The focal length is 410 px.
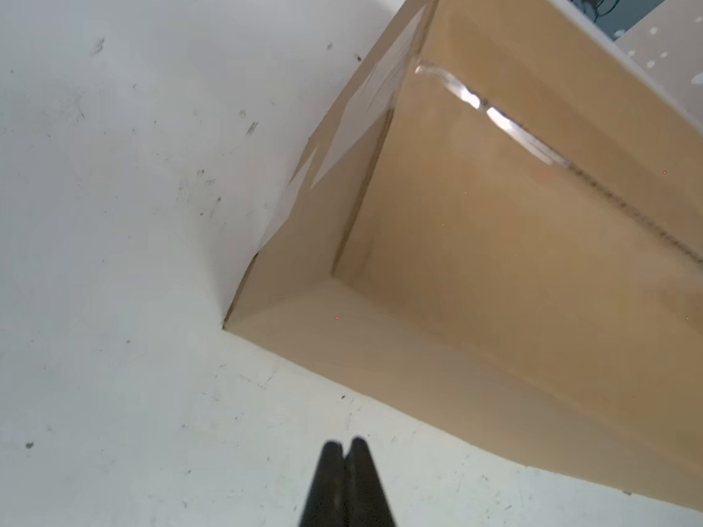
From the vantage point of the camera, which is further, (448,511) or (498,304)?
(448,511)

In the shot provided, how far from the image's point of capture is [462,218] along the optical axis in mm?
109

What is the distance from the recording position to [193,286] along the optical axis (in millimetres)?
233

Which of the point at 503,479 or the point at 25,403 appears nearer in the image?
the point at 25,403

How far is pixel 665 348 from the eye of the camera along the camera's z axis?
138mm

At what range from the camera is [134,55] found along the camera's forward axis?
240 millimetres

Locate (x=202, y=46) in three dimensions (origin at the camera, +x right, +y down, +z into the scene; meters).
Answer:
(-0.100, -0.136, 0.260)

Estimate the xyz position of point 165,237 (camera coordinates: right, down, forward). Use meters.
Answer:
(-0.106, -0.014, 0.231)

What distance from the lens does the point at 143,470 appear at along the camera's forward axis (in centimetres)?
20.9

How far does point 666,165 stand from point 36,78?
1.007ft

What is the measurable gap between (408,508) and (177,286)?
18.6cm

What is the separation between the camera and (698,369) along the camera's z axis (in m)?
0.143

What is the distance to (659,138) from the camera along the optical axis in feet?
0.523

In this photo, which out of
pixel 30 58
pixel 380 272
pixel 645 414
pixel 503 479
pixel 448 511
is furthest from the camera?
pixel 503 479

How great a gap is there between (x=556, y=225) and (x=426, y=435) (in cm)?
19.2

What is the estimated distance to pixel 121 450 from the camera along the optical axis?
0.207 metres

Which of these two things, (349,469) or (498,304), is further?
(498,304)

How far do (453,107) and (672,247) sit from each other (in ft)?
0.319

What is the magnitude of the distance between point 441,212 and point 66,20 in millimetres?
258

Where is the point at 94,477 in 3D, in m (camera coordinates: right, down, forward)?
(-0.121, 0.093, 0.201)

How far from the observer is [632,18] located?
0.488 metres

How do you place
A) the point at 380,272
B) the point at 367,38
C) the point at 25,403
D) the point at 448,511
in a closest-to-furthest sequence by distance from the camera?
the point at 380,272 → the point at 25,403 → the point at 448,511 → the point at 367,38

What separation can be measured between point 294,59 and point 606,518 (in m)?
0.393
